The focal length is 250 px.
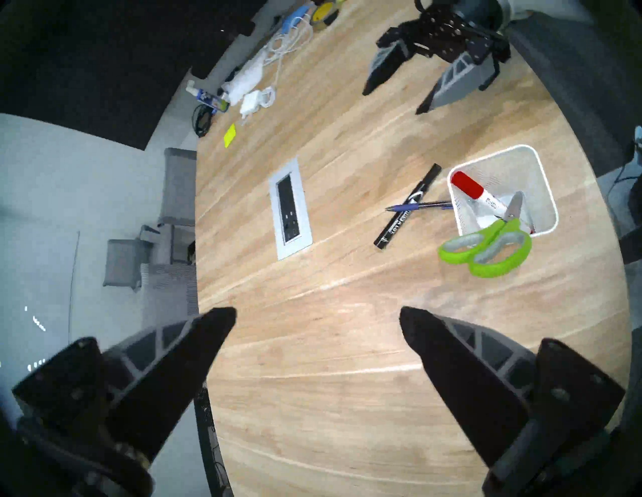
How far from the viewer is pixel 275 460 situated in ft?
1.704

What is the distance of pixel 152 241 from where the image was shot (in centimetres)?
218.7

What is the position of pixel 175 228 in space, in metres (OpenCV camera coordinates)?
(-1.338, -0.174, 2.177)

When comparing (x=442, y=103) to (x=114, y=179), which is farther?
(x=114, y=179)

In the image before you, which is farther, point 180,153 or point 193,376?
point 180,153

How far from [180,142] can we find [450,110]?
1488mm

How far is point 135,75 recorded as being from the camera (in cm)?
80.8

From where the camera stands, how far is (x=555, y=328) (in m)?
0.250

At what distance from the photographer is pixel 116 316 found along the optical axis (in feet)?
6.239

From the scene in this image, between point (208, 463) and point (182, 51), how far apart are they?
10.452 ft

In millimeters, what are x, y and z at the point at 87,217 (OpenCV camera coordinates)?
(-1960, -246, 1746)

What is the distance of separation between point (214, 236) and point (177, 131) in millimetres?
857

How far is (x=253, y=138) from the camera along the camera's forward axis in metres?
0.798

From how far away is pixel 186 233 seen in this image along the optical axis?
8.087 ft

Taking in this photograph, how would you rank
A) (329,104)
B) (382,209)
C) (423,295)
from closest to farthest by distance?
(423,295), (382,209), (329,104)

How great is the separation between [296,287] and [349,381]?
224mm

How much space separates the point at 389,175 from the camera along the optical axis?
17.34 inches
